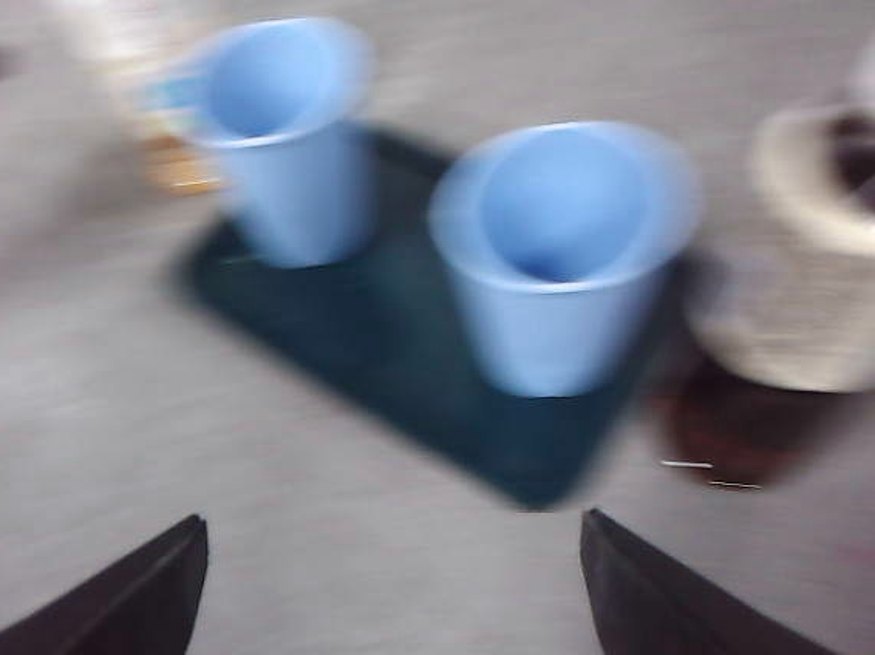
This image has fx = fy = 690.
Prompt: Tell the distance of the fingers tips to the dark tea bottle located at (800, 308). [centimeters] Digits only.
Response: 14.8

